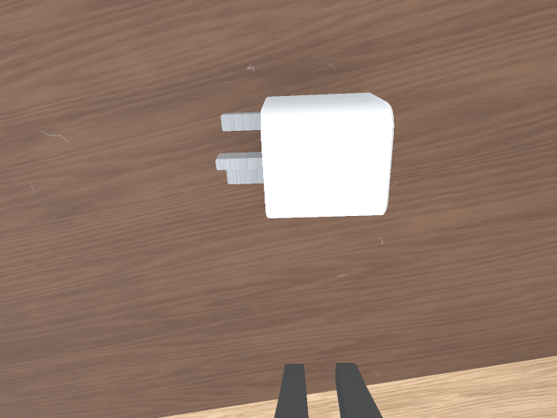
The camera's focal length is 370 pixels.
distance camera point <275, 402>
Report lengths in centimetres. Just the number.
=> 141.2
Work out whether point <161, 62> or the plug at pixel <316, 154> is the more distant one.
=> point <161, 62>
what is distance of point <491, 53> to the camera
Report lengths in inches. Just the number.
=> 5.7
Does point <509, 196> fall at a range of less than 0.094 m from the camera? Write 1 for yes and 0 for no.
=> 0
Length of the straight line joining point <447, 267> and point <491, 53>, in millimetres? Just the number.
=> 98
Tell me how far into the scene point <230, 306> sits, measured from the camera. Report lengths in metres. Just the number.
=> 0.197
